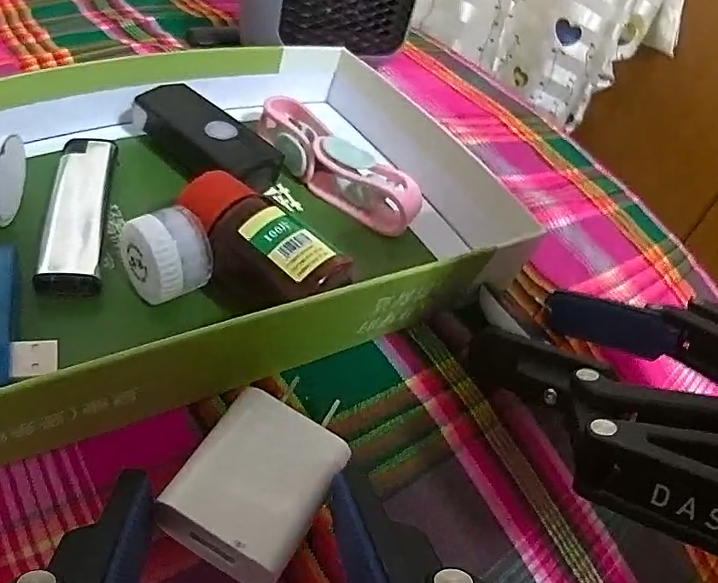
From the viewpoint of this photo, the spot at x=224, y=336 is twelve centimetres away.
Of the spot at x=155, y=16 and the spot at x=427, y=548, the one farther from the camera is the spot at x=155, y=16.
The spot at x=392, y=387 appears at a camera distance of seventeen centimetres.
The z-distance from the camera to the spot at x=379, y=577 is eight centimetres.
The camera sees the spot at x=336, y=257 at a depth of fifteen centimetres.
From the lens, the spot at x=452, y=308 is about twenty centimetres away.
